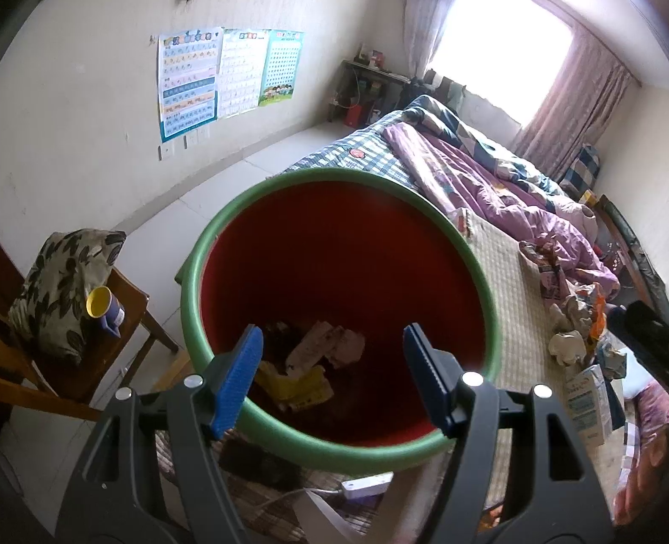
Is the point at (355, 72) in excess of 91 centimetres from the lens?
Yes.
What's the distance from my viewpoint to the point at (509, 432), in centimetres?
17.3
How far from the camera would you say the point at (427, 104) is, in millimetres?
1489
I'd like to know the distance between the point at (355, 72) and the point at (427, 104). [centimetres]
118.2
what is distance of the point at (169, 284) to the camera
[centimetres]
100.4
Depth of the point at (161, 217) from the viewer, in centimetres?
120.1
